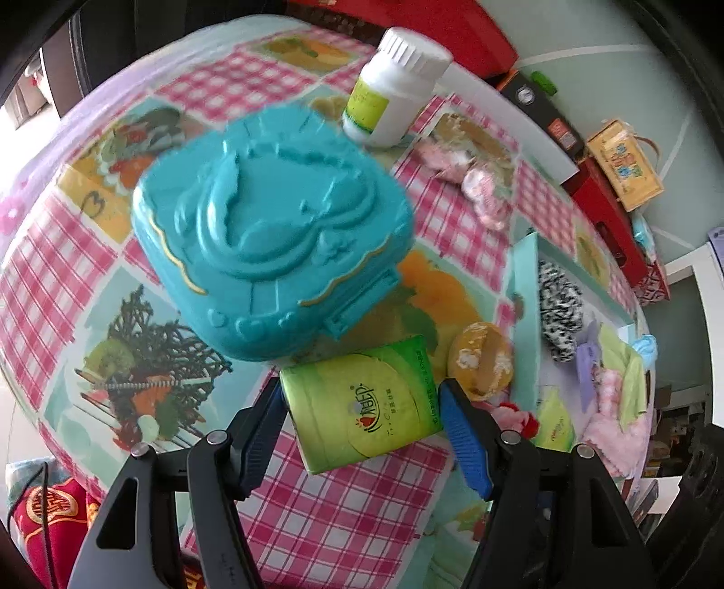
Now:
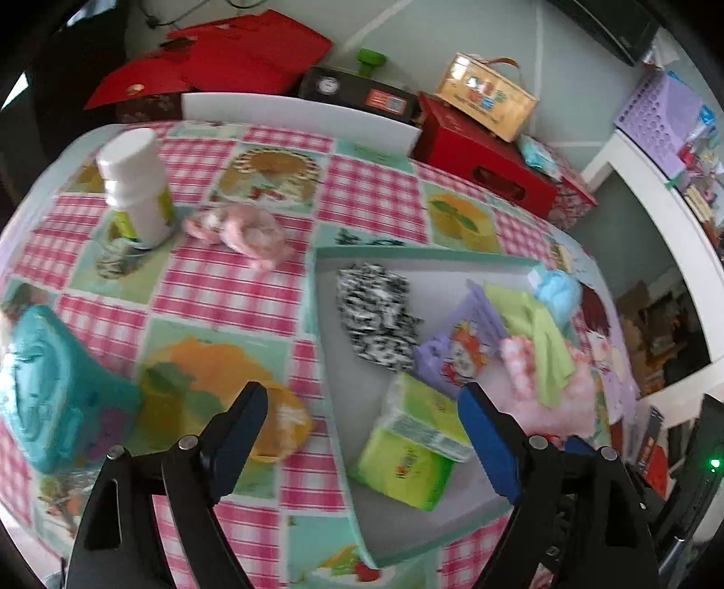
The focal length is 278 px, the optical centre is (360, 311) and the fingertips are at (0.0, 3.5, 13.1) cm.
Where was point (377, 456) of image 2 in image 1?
[547, 417]
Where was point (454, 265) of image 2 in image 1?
[591, 296]
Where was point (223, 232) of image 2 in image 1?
[467, 177]
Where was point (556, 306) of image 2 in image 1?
[644, 360]
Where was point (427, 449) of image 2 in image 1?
[570, 423]
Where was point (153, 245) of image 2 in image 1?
[377, 145]
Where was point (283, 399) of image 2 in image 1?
[501, 347]
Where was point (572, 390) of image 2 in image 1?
[632, 429]
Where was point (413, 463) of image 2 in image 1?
[560, 430]
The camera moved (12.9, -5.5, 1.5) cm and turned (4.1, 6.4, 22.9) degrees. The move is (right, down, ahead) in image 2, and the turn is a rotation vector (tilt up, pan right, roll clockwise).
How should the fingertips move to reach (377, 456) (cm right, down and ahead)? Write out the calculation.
Match in image 1: (547, 417)
Lens distortion: too large to triangulate
Depth ≈ 15.5 cm
Right of the camera ≈ 1.0 cm
Down from the camera ≈ 8.9 cm
Offset = (right, down, depth) − fingertips = (1.0, 8.9, 15.5) − (0.0, 3.5, 13.1) = (1.0, 5.4, 2.4) cm
Would closing now pinch that exact spot? no
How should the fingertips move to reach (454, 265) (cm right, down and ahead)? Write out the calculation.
Match in image 1: (591, 296)
Lens distortion: too large to triangulate
Depth ≈ 27.0 cm
Right of the camera ≈ 9.5 cm
Down from the camera ≈ -4.7 cm
Offset = (right, down, depth) − fingertips = (9.5, -4.7, 27.0) − (0.0, 3.5, 13.1) = (9.5, -8.2, 13.9) cm
Would closing now pinch that exact spot? no
